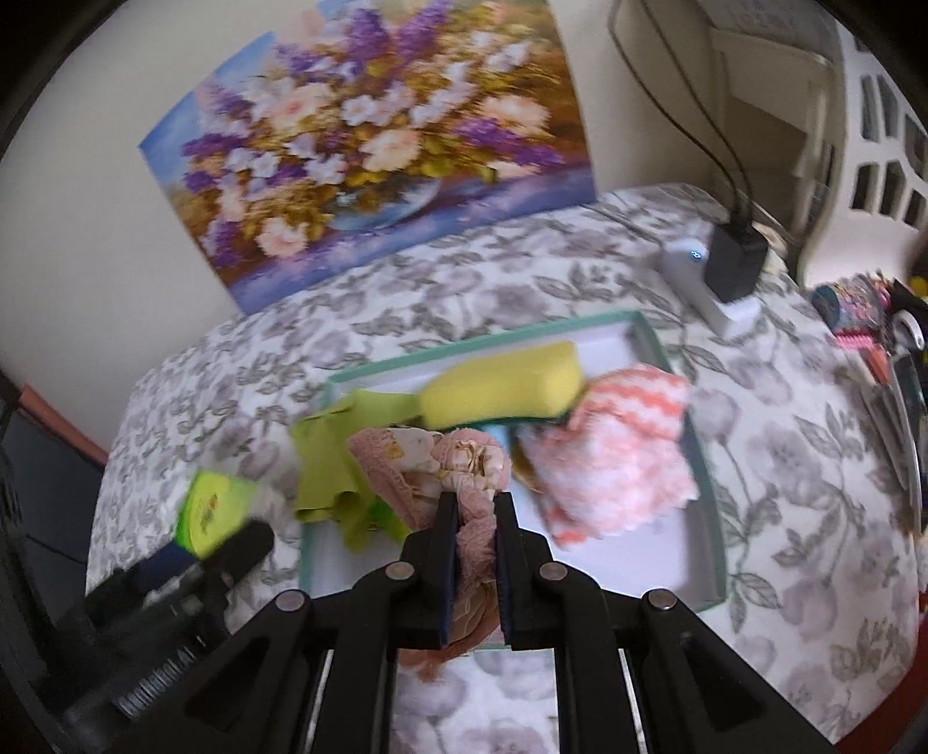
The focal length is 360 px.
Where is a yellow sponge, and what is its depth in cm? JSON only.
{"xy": [533, 383], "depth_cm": 18.8}
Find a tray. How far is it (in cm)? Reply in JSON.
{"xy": [678, 553], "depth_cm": 19.3}
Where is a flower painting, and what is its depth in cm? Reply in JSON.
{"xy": [362, 131], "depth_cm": 32.7}
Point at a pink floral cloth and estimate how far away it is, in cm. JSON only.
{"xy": [613, 470], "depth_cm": 17.5}
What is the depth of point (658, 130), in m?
0.357
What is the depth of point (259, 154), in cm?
32.3
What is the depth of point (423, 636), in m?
0.064
